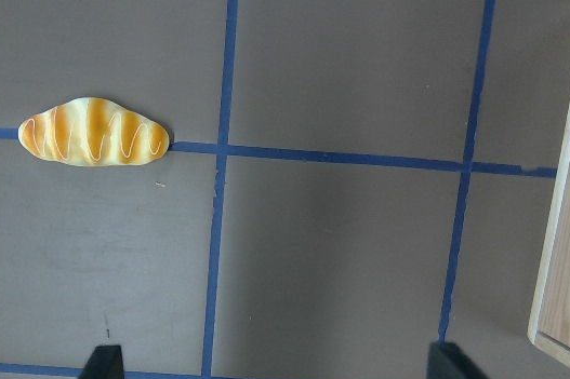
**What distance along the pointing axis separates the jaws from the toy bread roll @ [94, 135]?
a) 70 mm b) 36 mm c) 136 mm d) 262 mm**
d) 262 mm

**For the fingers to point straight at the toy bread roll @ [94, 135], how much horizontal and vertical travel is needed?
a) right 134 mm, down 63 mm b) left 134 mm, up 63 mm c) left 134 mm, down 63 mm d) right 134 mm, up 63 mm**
b) left 134 mm, up 63 mm

